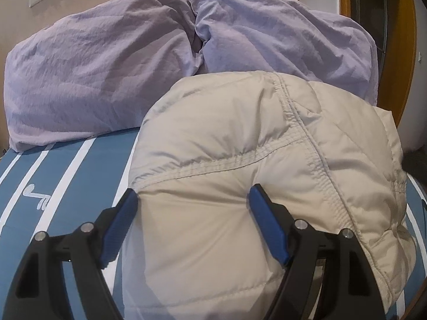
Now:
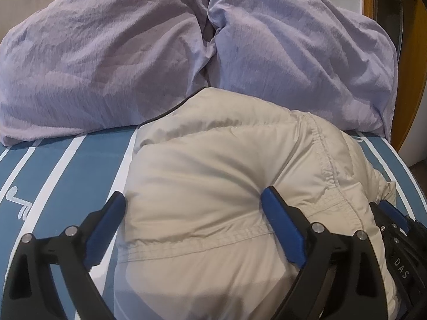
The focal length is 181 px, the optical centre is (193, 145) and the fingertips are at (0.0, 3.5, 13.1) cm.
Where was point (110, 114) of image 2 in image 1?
[117, 118]
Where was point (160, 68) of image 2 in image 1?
[158, 77]
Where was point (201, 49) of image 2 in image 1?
[191, 60]
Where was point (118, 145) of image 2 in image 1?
[126, 144]
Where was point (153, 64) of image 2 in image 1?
[152, 74]
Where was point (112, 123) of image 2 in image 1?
[119, 126]
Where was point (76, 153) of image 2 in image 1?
[88, 153]
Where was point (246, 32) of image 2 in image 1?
[228, 43]
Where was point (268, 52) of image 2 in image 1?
[246, 58]
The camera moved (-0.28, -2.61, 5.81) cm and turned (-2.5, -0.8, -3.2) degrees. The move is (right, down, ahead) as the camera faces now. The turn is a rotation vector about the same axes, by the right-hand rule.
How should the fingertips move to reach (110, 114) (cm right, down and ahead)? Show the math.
Same point in image 1: (117, 118)
Lens distortion: too large to triangulate
Estimated depth: about 29.6 cm
Right of the camera: about -15.0 cm
Down from the camera: about -5.6 cm
Offset = (right, down, depth) - fingertips = (-15.0, -5.6, 29.6) - (0.0, 3.5, 13.1) = (-15.0, -9.1, 16.5) cm
Is that point where the fingertips would close? no
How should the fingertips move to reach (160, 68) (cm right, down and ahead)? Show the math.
Same point in image 1: (158, 77)
Lens distortion: small
With the camera's turn undone = (158, 77) rotated by (2.5, 0.8, 3.2) degrees = (164, 66)
Disparity in x = 164 - 160 = 4 px, too small to triangulate
Estimated depth: about 28.1 cm
Right of the camera: about -5.6 cm
Down from the camera: about -13.0 cm
Offset = (right, down, depth) - fingertips = (-5.6, -13.0, 28.1) - (0.0, 3.5, 13.1) = (-5.6, -16.5, 15.0) cm
Is that point where the fingertips would close? no
